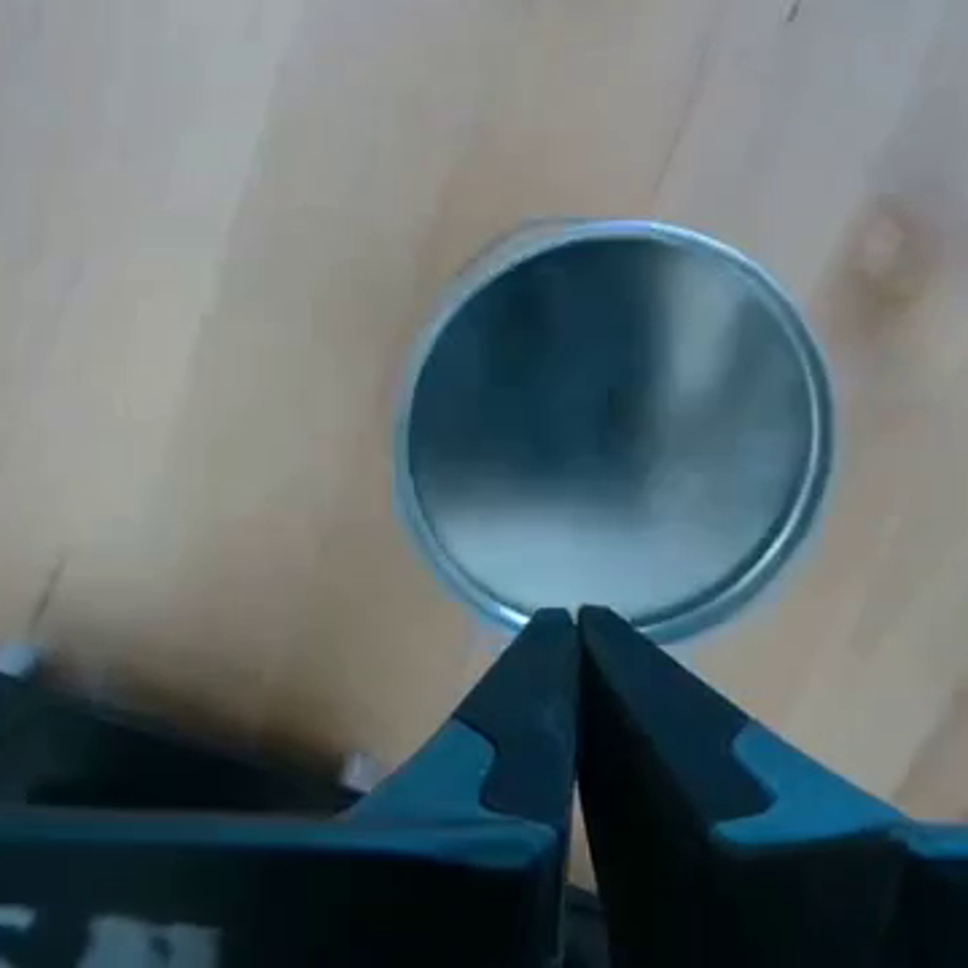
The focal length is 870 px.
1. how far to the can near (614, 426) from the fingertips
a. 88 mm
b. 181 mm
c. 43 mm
c. 43 mm
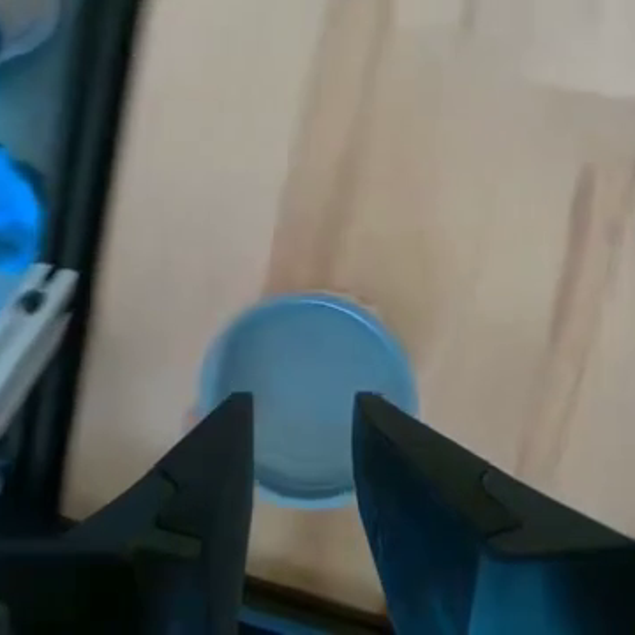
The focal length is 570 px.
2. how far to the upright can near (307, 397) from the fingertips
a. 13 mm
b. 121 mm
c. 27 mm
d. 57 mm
d. 57 mm
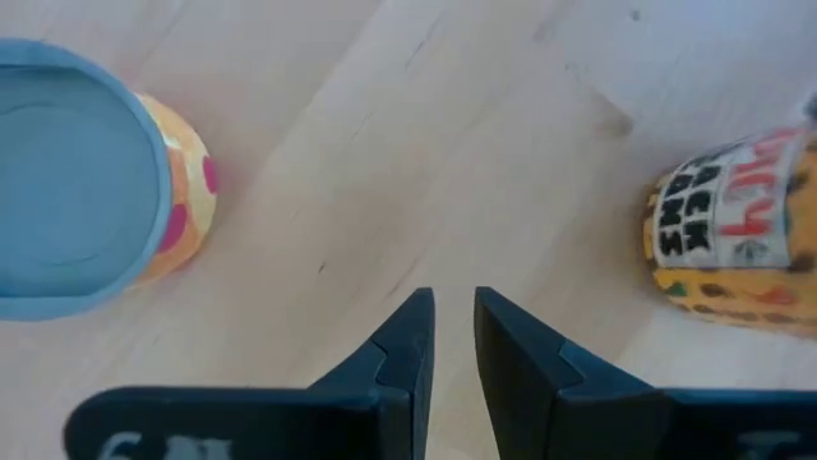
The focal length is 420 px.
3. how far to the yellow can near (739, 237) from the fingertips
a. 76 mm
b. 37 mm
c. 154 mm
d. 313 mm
a. 76 mm
